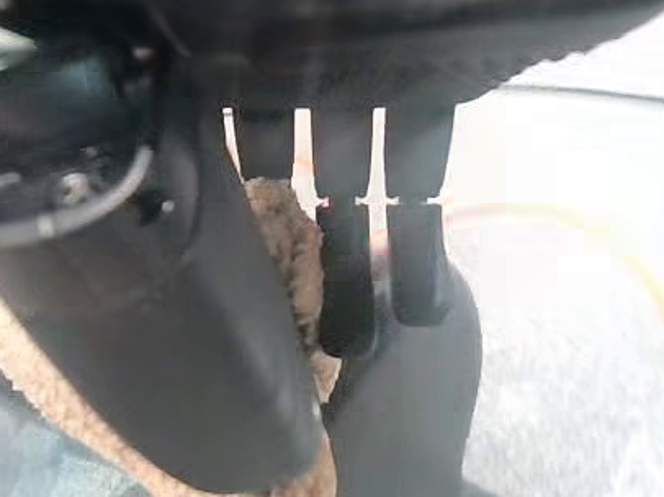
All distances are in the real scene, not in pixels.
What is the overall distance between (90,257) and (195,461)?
53mm

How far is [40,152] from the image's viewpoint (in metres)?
0.06

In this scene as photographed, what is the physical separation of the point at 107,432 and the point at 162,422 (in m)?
0.04

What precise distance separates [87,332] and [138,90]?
33 mm

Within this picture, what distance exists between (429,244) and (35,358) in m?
0.10

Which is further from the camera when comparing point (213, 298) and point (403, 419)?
point (403, 419)

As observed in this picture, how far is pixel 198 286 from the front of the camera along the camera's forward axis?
6.7 cm

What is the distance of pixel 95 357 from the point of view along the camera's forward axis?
0.07 meters

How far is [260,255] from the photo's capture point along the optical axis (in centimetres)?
8.2

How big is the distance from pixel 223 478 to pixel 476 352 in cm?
10.1

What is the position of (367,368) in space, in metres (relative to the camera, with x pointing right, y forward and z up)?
(0.011, 0.155, -0.037)

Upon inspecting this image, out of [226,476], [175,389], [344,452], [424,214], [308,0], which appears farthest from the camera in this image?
[344,452]

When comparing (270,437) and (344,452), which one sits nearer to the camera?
(270,437)

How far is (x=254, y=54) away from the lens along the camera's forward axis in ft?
0.20

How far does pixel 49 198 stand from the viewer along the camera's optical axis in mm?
58

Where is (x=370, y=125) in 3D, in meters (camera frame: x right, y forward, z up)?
(0.009, 0.113, 0.028)

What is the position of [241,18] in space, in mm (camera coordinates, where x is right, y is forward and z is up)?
(-10, 54, 26)

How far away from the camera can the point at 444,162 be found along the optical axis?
0.12 m

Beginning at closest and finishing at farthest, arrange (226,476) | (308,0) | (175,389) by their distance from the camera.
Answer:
(308,0)
(175,389)
(226,476)

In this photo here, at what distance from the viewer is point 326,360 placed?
0.400 feet

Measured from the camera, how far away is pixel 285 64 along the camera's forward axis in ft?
0.21

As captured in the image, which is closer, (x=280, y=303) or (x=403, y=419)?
(x=280, y=303)
